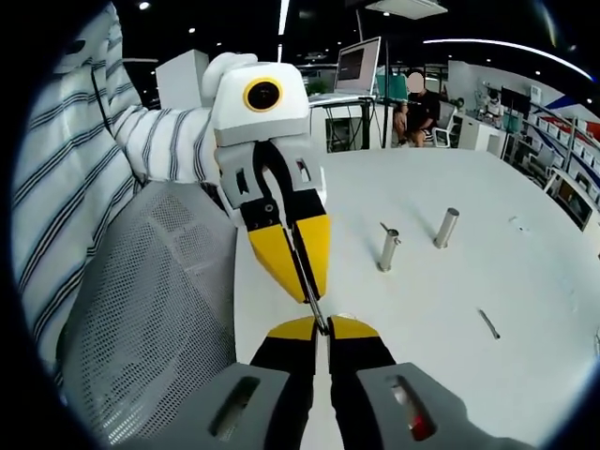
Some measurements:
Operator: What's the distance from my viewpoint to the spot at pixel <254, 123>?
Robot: 5.0 inches
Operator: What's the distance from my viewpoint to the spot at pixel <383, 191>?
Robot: 15.6 inches
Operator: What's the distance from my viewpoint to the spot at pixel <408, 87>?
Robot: 53.9 inches
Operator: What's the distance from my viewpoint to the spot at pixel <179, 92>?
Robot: 91.8 inches
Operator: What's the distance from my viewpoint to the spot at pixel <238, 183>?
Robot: 5.1 inches
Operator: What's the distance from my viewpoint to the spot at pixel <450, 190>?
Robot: 15.4 inches
